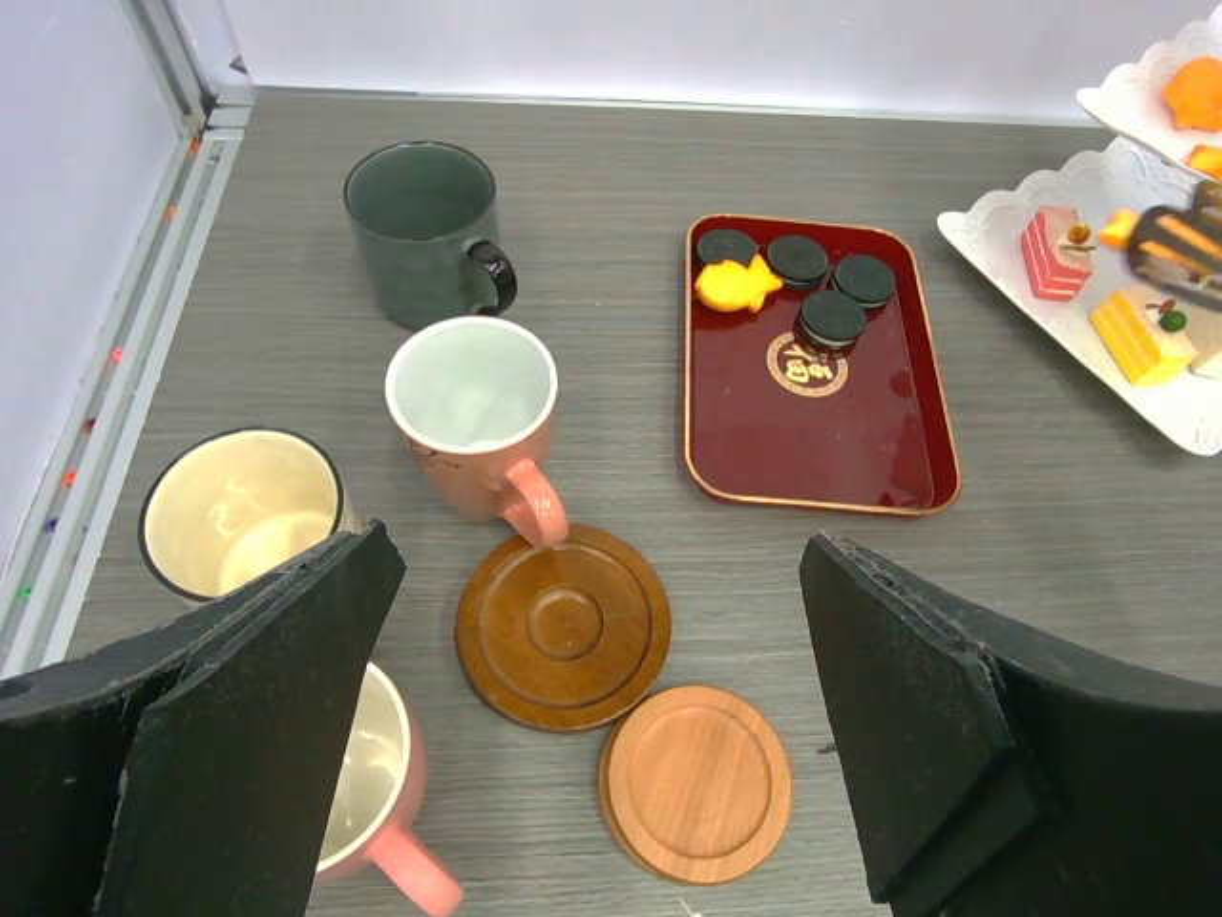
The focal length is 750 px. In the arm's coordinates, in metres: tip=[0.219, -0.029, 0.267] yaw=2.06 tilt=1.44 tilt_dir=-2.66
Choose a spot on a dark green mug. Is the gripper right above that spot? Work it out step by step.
Dark green mug: at (422, 195)
Spot straight below the gripper: (571, 778)
Offset right in the image: about -0.107 m
Offset up in the image: about 0.344 m
Image right, in the arm's axes = (cos(yaw), sin(yaw)) = (cos(2.06), sin(2.06)) = (-0.470, 0.883)
Image up, in the arm's axes = (-sin(yaw), cos(yaw)) = (-0.883, -0.470)
Move = offset right * image right + offset up * image up = -0.107 * (-0.470, 0.883) + 0.344 * (-0.883, -0.470) = (-0.253, -0.256) m
Goal = tip + move = (0.219, -0.029) + (-0.253, -0.256) = (-0.034, -0.285) m
Length of the move = sqrt((-0.253)^2 + (-0.256)^2) = 0.360 m
Lined up (within 0.02 m)? 0.360 >= 0.02, so no
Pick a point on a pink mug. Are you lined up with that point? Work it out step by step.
Pink mug: at (472, 377)
Spot straight below the gripper: (571, 778)
Offset right in the image: about -0.059 m
Offset up in the image: about 0.190 m
Image right, in the arm's axes = (cos(yaw), sin(yaw)) = (cos(2.06), sin(2.06)) = (-0.470, 0.883)
Image up, in the arm's axes = (-sin(yaw), cos(yaw)) = (-0.883, -0.470)
Move = offset right * image right + offset up * image up = -0.059 * (-0.470, 0.883) + 0.190 * (-0.883, -0.470) = (-0.140, -0.141) m
Goal = tip + move = (0.219, -0.029) + (-0.140, -0.141) = (0.079, -0.170) m
Length of the move = sqrt((-0.140)^2 + (-0.141)^2) = 0.199 m
Lined up (within 0.02 m)? 0.199 >= 0.02, so no
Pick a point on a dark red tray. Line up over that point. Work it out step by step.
Dark red tray: at (854, 438)
Spot straight below the gripper: (571, 778)
Offset right in the image: about 0.174 m
Offset up in the image: about 0.202 m
Image right, in the arm's axes = (cos(yaw), sin(yaw)) = (cos(2.06), sin(2.06)) = (-0.470, 0.883)
Image up, in the arm's axes = (-sin(yaw), cos(yaw)) = (-0.883, -0.470)
Move = offset right * image right + offset up * image up = 0.174 * (-0.470, 0.883) + 0.202 * (-0.883, -0.470) = (-0.260, 0.059) m
Goal = tip + move = (0.219, -0.029) + (-0.260, 0.059) = (-0.041, 0.030) m
Length of the move = sqrt((-0.260)^2 + 0.059^2) = 0.267 m
Lined up to begin with (within 0.02 m)? 0.267 >= 0.02, so no
